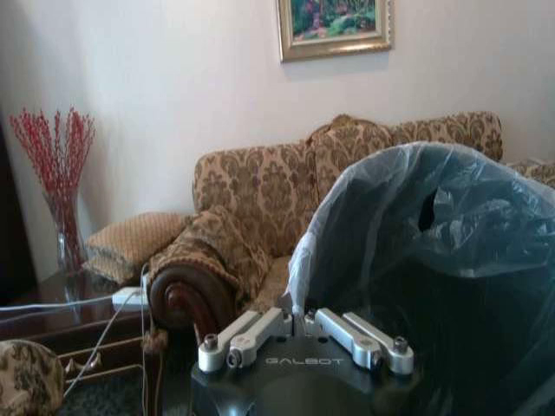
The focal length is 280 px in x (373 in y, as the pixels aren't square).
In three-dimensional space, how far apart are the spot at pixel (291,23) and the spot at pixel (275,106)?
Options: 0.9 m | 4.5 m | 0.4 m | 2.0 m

0.4 m

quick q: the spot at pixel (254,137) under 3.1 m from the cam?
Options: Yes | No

Yes

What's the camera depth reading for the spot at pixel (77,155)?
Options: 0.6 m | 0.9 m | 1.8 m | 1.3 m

1.8 m

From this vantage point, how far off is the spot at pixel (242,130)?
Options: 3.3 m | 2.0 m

2.0 m

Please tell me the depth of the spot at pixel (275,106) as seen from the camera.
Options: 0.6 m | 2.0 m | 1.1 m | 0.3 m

2.0 m

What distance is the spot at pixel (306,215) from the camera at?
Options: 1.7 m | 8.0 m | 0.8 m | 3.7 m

1.7 m

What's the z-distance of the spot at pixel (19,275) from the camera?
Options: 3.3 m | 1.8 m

1.8 m

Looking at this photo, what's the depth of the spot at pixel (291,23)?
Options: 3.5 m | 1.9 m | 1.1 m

1.9 m

